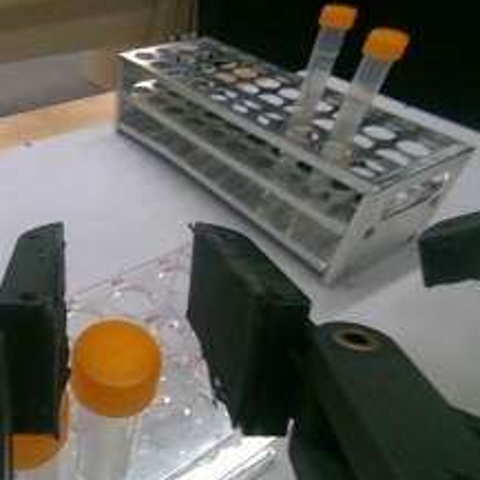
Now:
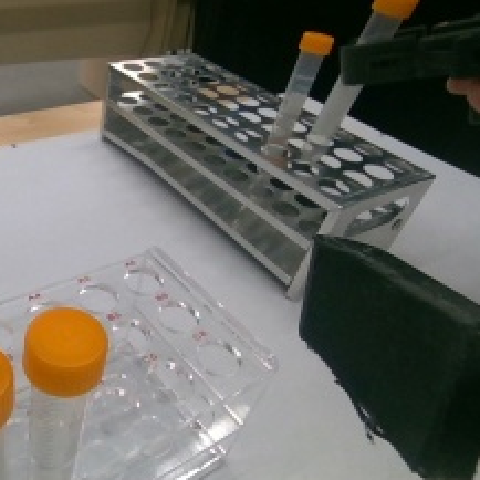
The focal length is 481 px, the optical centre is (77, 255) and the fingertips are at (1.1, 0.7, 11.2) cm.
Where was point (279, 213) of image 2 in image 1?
[309, 198]
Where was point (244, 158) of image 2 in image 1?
[267, 142]
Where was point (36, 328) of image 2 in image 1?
[83, 344]
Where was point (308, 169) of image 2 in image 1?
[338, 150]
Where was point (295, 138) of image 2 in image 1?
[320, 118]
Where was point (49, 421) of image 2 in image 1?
[99, 441]
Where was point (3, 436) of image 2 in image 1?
[57, 460]
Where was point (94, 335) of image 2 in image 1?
[145, 349]
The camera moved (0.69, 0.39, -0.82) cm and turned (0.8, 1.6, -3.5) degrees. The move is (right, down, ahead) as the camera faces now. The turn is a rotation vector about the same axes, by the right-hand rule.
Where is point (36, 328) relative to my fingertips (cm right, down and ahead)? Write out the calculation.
In image 1: (83, 344)
Lens distortion: small
Without the rotation = (83, 344) rotated by (-0.8, -1.6, 3.5) degrees = (64, 351)
Disparity in x = 64 - 36 = 28 px
Pixels from centre = 64 - 77 = -13 px
Depth = (focal length · move right - pixels from centre · move ahead) / disparity = (481 · 0.69 - (-13) · (-0.82)) / 28 = (331.89 - 10.66) / 28 = 321.23 / 28 = 11.5 cm
Right of the camera = (x - centre x) · depth / focal length = (36 - 77) · 11.5 / 481 = -1.0 cm
Down from the camera = (y - centre y) · depth / focal length = (328 - 255) · 11.5 / 481 = 1.7 cm
Offset = (right, down, depth) - fingertips = (-1.0, 1.7, 11.5) - (1.1, 0.7, 11.2) = (-2.1, 1.0, 0.3) cm
Between the fingers? maybe
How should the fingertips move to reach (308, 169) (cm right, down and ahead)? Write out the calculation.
In image 1: (338, 150)
Lens distortion: small
Without the rotation = (338, 150) rotated by (-0.8, -1.6, 3.5) degrees = (326, 174)
Disparity in x = 326 - 308 = 18 px
Pixels from centre = 326 - 77 = 249 px
Depth = (focal length · move right - pixels from centre · move ahead) / disparity = (481 · 0.69 - 249 · (-0.82)) / 18 = (331.89 - (-204.18)) / 18 = 536.07 / 18 = 29.8 cm
Right of the camera = (x - centre x) · depth / focal length = (308 - 77) · 29.8 / 481 = 14.3 cm
Down from the camera = (y - centre y) · depth / focal length = (169 - 255) · 29.8 / 481 = -5.3 cm
Offset = (right, down, depth) - fingertips = (14.3, -5.3, 29.8) - (1.1, 0.7, 11.2) = (13.2, -6.0, 18.6) cm
Between the fingers? no
